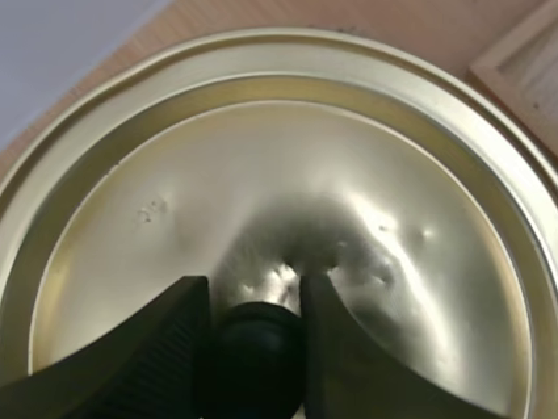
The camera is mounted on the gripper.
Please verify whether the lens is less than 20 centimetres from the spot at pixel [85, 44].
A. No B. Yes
A.
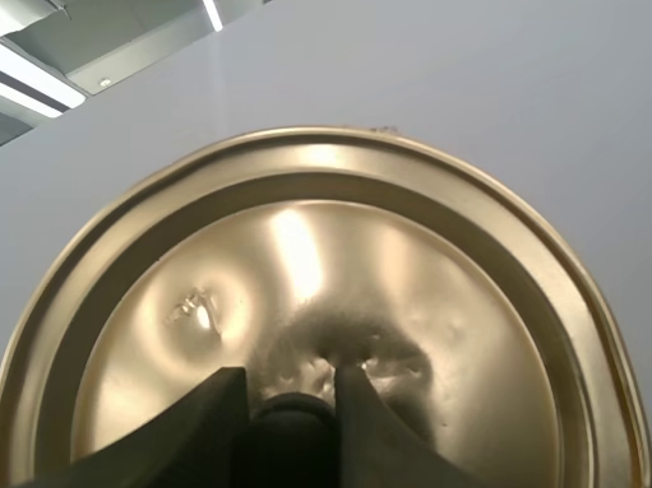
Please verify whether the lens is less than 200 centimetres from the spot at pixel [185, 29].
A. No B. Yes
A.
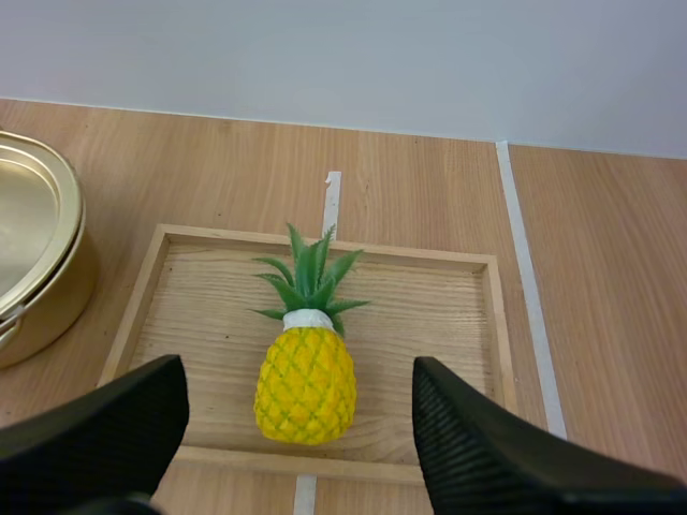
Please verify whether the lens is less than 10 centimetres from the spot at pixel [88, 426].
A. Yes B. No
A.
